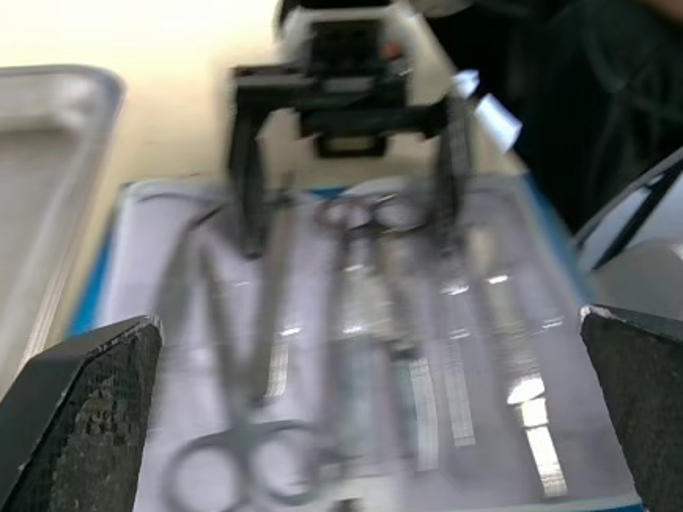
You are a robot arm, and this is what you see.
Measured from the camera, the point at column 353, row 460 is 174 millimeters away.
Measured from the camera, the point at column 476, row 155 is 294 millimeters away.
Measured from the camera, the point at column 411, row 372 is 198 millimeters away.
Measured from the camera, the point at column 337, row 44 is 266 millimeters away.
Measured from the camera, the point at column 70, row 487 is 64 millimeters away.
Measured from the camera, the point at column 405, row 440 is 180 millimeters away.
